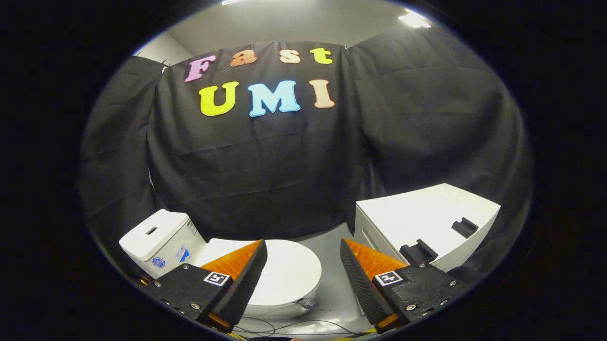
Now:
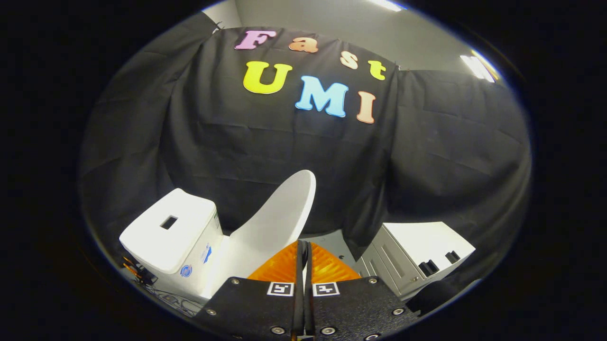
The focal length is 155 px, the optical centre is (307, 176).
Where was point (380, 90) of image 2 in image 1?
[331, 73]
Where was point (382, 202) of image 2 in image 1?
[376, 181]
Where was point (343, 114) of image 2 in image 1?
[298, 107]
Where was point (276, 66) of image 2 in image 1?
[224, 86]
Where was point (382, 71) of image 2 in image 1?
[327, 55]
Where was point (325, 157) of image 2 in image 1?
[295, 153]
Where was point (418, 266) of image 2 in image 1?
[399, 251]
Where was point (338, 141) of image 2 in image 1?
[303, 134]
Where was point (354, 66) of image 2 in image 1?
[297, 60]
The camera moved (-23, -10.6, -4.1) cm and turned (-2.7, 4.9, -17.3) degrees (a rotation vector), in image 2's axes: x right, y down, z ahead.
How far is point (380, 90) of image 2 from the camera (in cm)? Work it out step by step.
In image 1: (331, 73)
Lens distortion: too large to triangulate
Depth ≈ 107.9 cm
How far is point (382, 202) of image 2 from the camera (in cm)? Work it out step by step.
In image 1: (376, 181)
Lens distortion: too large to triangulate
Depth ≈ 117.0 cm
